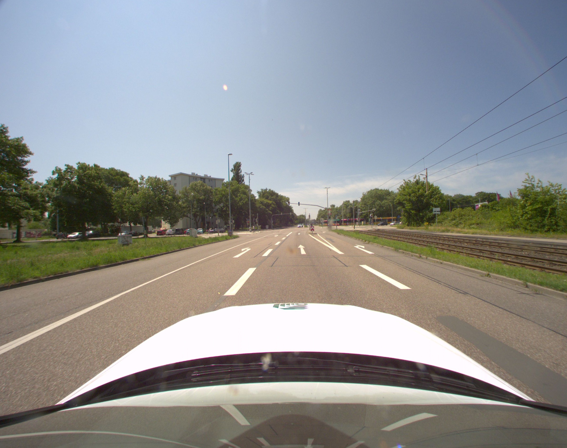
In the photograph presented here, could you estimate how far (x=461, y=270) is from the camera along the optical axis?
22.6ft

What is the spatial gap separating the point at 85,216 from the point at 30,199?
9450 mm

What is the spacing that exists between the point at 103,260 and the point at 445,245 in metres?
20.0

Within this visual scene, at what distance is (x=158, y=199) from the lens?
3832 centimetres

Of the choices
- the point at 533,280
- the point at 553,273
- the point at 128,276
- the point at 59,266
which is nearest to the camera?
the point at 533,280

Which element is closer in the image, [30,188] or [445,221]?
[445,221]

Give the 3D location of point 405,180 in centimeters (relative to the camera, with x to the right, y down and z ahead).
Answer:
(2483, -869, 4462)

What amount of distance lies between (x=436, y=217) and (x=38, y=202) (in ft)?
219

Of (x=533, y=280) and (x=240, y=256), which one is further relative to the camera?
(x=240, y=256)

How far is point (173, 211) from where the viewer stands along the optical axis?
3843cm

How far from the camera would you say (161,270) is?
817cm

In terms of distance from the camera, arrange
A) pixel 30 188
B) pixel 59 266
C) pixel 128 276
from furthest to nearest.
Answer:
pixel 30 188 > pixel 59 266 > pixel 128 276

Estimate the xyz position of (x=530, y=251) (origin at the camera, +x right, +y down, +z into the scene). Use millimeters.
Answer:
(12302, 1451, 10742)

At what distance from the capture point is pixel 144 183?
123ft

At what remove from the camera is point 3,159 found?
949 inches

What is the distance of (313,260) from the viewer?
350 inches

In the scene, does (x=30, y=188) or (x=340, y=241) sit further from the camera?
(x=30, y=188)

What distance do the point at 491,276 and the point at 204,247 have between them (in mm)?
17288

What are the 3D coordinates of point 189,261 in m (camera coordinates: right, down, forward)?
(-4.59, 1.82, 9.96)

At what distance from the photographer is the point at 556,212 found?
18079 millimetres

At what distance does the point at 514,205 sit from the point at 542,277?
29396 millimetres

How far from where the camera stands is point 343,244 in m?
15.7

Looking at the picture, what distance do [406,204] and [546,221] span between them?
24917 mm
